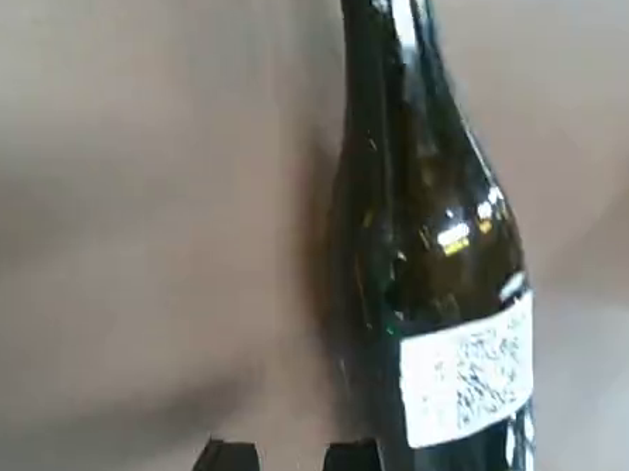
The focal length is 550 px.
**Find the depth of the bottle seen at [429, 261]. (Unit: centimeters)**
Close to 20.3 centimeters.

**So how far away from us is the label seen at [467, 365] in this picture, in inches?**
Its depth is about 8.4 inches.

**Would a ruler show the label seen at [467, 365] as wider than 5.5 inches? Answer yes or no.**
no

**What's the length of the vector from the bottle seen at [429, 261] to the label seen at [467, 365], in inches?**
My estimate is 1.7 inches.

